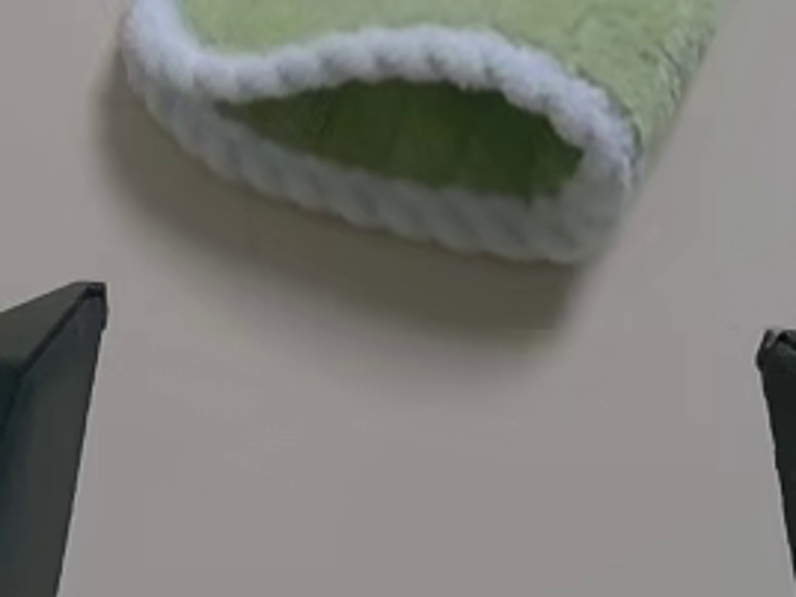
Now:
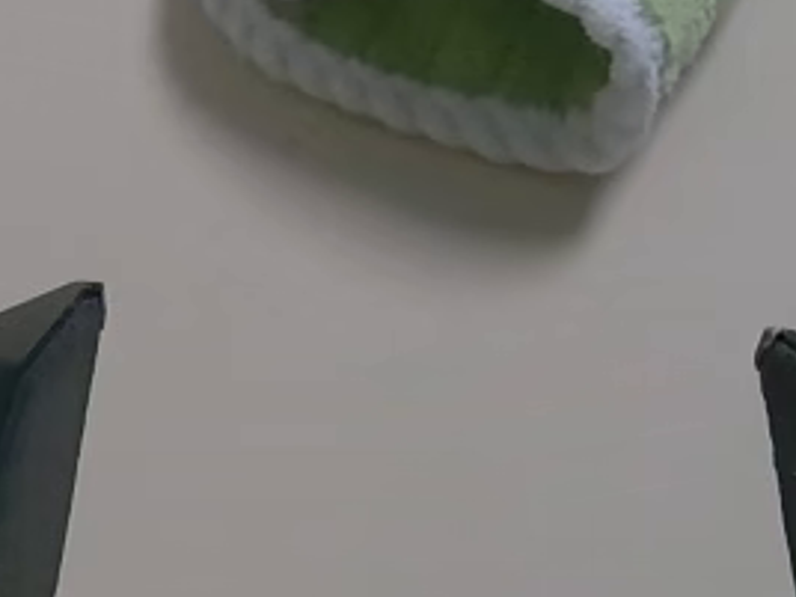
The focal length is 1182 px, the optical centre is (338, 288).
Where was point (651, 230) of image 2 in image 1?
[628, 318]
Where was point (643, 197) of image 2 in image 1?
[616, 284]
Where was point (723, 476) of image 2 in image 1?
[723, 576]
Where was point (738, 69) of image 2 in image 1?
[701, 142]
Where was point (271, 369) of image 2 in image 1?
[249, 495]
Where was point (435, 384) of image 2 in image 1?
[420, 499]
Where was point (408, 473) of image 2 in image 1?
out of view
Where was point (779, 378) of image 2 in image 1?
on the gripper
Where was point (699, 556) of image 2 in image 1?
out of view
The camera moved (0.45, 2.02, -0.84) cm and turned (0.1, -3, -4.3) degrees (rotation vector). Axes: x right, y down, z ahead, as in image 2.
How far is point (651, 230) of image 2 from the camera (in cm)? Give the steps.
Same point in image 1: (628, 318)
Lens distortion: small
Corrected for the turn = (628, 318) rotated by (-0.1, 3, 4.3) degrees = (691, 345)
Parallax in y = 345 - 230 = 115 px
Pixels from centre = 345 - 288 = 57 px
Depth = (focal length * move down - pixels from centre * move ahead) / parallax = (1182 * 2.02 - 57 * (-0.84)) / 115 = (2387.64 - (-47.88)) / 115 = 2435.52 / 115 = 21.2 cm
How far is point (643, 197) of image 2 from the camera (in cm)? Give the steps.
Same point in image 1: (616, 284)
Lens distortion: small
Corrected for the turn = (616, 284) rotated by (-0.1, 3, 4.3) degrees = (682, 310)
Parallax in y = 310 - 197 = 113 px
Pixels from centre = 310 - 288 = 22 px
Depth = (focal length * move down - pixels from centre * move ahead) / parallax = (1182 * 2.02 - 22 * (-0.84)) / 113 = (2387.64 - (-18.48)) / 113 = 2406.12 / 113 = 21.3 cm
